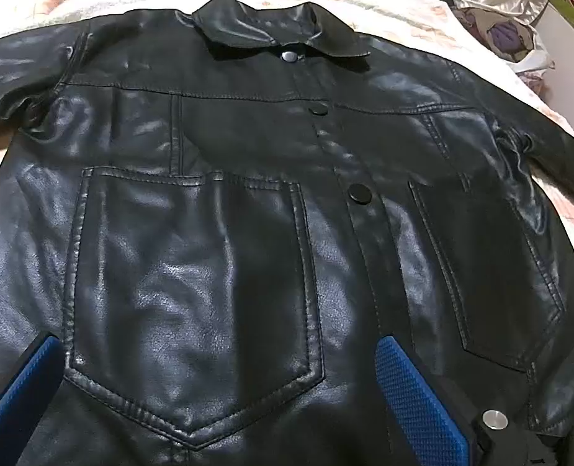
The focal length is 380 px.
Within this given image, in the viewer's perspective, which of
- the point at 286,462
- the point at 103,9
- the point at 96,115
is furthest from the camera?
the point at 103,9

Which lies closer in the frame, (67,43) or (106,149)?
(106,149)

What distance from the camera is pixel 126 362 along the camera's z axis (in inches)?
6.09

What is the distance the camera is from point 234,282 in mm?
187

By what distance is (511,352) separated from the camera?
0.731 ft

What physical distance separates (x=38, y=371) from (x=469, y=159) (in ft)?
1.191

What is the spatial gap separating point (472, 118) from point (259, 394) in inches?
13.35

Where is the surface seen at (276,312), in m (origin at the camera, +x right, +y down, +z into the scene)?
(-0.005, 0.039, 0.187)

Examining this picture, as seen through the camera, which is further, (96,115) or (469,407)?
(96,115)

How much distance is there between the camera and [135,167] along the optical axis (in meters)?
0.221

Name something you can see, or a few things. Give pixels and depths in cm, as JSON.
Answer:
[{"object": "black leather jacket", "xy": [218, 236], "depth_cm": 19.8}]

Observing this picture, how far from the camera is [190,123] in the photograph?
26.9 cm

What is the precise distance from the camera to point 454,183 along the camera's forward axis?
302 mm

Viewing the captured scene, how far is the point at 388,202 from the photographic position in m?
0.254

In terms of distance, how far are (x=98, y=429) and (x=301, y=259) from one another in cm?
13.4

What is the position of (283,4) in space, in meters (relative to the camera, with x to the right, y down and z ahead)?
(0.008, -0.343, 0.505)

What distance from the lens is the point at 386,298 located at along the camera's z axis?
0.213m

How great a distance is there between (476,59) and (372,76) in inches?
13.56
